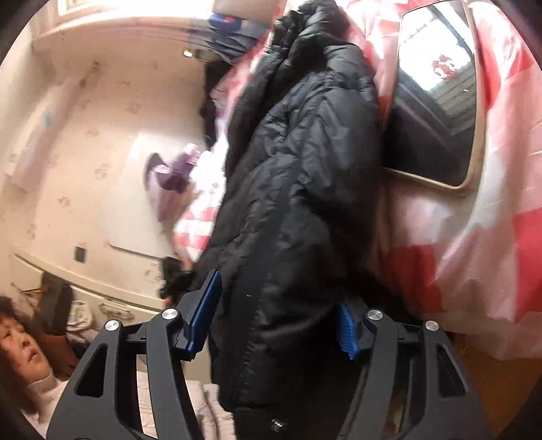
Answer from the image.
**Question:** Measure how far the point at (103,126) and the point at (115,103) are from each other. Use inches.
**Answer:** 8.4 in

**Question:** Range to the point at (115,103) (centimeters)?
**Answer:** 105.2 cm

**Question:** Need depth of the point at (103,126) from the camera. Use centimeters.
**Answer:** 101.0 cm

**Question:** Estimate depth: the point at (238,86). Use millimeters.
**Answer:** 987 mm

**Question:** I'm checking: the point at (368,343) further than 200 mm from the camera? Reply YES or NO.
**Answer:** NO

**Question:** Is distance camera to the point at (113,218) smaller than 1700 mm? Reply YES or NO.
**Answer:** YES

